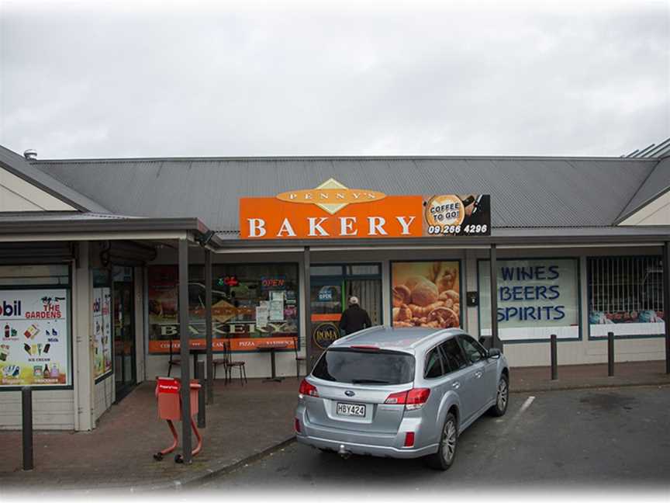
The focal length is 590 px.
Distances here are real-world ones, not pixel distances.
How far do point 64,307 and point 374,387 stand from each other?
5.01 metres

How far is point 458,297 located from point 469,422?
621 centimetres

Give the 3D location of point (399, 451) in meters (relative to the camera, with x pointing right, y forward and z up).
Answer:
(0.67, 6.12, -2.06)

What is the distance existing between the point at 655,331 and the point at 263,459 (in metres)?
10.7

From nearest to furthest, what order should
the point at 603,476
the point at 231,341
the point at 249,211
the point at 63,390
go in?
the point at 603,476 < the point at 63,390 < the point at 249,211 < the point at 231,341

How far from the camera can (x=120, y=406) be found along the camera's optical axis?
1019cm

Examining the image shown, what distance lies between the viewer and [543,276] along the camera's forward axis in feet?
45.4

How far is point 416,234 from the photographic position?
1133 centimetres

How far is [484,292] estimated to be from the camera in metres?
13.6

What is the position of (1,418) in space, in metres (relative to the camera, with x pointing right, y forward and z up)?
(-4.90, 8.70, -2.45)

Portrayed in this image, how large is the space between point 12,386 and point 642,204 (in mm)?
13719

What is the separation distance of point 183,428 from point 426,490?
2906 mm

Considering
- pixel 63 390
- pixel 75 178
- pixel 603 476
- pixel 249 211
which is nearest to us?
pixel 603 476

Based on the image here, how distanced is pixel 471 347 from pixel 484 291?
5.47 metres

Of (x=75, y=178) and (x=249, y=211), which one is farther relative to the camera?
(x=75, y=178)

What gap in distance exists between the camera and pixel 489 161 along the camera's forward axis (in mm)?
17516

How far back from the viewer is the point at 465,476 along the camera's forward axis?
6535 millimetres

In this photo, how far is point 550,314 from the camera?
13.8 meters

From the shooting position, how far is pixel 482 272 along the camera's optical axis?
13.6m

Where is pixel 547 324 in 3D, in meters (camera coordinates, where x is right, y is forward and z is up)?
(4.94, 13.75, -1.68)

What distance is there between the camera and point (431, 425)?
6328mm

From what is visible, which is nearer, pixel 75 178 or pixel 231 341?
pixel 231 341

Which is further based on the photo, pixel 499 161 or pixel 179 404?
pixel 499 161
